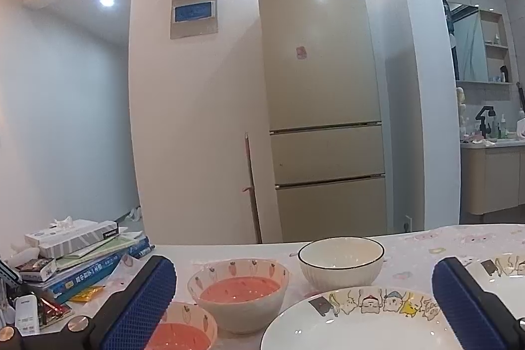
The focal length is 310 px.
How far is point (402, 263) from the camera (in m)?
0.476
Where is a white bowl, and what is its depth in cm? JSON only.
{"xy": [252, 305], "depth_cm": 29.0}
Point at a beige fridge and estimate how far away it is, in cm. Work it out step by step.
Pixel: (326, 135)
Edge pixels: (268, 107), (378, 97)
Apparent span = √((378 − 268)² + (107 − 97)²) = 110 px
True span ≈ 51.4 cm
Distance = focal length × true span ÷ apparent span = 310 × 51.4 ÷ 110 = 144.9 cm
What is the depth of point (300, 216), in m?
1.407
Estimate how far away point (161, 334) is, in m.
0.267
